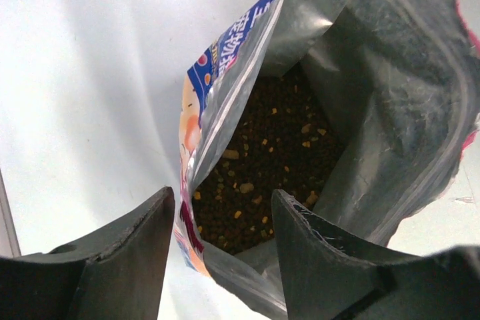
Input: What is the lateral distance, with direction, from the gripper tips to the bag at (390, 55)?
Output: 0.116 meters to the right
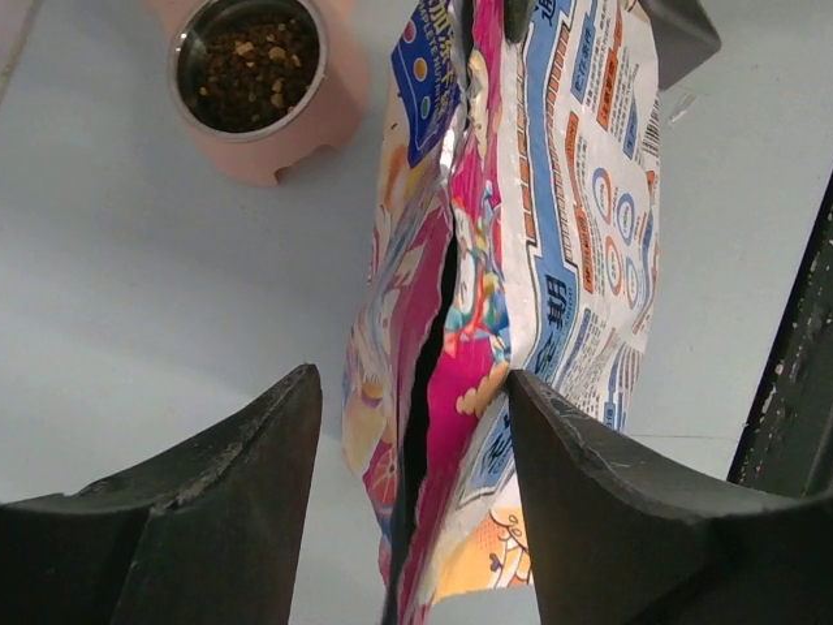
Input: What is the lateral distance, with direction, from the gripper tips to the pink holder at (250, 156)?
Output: 0.128 meters to the left
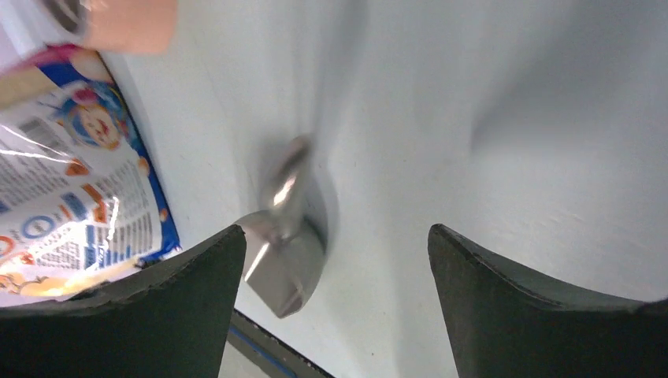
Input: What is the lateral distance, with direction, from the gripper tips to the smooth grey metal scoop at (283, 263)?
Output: 0.036 meters to the left
